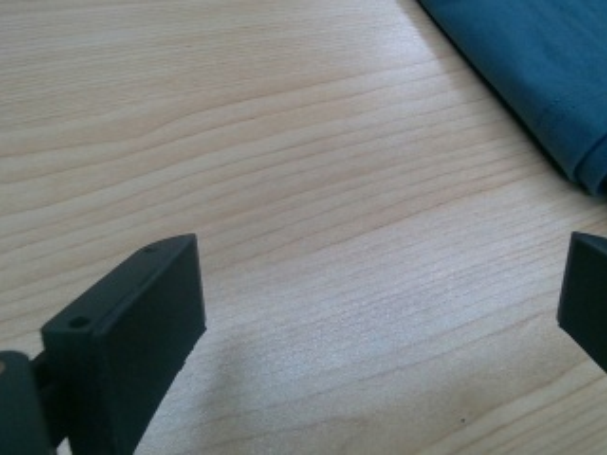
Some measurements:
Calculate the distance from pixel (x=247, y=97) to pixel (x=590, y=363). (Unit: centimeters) Around 15.9 centimeters.
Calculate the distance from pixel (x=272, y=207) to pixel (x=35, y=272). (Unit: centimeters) Around 7.8 centimeters.
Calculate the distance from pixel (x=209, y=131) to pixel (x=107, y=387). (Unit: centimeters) Around 12.1 centimeters.
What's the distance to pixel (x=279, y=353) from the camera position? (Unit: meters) Around 0.123 meters.
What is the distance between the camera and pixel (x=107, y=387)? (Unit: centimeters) Around 6.3 centimeters.
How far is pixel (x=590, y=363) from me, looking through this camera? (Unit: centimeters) Around 12.0 centimeters.
